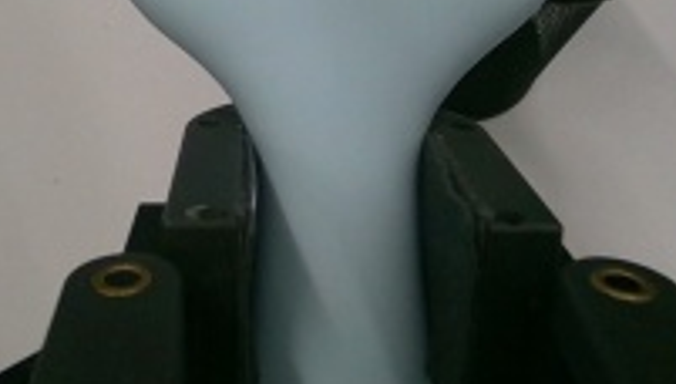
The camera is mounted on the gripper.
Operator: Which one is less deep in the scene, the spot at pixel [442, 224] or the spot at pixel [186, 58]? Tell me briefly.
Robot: The closer one is the spot at pixel [442, 224].
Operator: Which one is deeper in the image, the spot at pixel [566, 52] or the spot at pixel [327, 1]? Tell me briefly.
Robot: The spot at pixel [566, 52] is deeper.
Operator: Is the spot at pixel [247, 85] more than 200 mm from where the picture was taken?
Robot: No.
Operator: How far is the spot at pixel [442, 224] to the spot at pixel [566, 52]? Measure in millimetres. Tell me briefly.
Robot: I'd say 282 mm.
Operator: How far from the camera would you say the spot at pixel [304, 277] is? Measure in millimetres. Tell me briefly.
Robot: The depth is 89 mm.
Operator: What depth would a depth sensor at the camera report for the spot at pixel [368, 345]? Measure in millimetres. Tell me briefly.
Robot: About 89 mm from the camera.
